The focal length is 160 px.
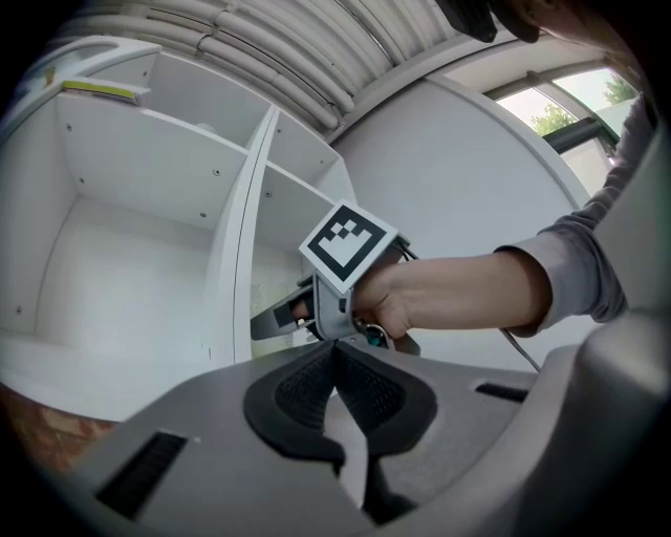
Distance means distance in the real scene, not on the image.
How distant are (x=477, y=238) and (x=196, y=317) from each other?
834 mm

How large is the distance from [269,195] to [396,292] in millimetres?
280

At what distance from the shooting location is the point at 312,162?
1.665 ft

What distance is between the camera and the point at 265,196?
0.902ft

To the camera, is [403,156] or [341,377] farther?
[403,156]

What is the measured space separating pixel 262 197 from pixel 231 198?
96 mm

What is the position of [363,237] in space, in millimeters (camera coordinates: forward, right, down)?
(116, 21, -22)

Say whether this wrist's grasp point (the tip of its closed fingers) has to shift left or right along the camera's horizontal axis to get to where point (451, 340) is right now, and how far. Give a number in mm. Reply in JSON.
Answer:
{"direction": "right", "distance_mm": 396}

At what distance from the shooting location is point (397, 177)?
70.8 centimetres

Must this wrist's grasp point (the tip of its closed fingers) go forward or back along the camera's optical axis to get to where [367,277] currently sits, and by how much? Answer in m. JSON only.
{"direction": "forward", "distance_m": 0.020}

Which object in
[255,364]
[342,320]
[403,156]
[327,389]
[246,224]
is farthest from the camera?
[403,156]

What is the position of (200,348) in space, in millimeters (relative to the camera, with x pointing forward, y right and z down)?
(237, -267, 161)

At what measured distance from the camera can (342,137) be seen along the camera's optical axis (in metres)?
1.106

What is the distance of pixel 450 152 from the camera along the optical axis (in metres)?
0.531

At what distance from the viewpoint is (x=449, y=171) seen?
1.750 feet

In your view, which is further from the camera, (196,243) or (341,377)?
(196,243)

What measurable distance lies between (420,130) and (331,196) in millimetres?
719

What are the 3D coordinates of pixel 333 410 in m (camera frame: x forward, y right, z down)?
(0.347, -0.004, 0.394)

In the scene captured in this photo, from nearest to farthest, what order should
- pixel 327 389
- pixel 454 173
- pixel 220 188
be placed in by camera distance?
pixel 327 389 < pixel 220 188 < pixel 454 173

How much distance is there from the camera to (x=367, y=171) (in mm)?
856

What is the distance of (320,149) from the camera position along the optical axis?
0.467m

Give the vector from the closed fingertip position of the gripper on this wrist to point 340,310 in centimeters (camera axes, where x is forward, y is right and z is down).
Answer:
(1.4, -0.4, -1.9)

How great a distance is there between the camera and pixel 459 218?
0.496 meters

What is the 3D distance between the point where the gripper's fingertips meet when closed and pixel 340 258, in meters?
0.061

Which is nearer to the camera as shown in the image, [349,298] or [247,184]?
[349,298]

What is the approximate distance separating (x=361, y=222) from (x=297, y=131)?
495 millimetres

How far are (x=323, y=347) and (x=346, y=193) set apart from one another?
44.9 centimetres
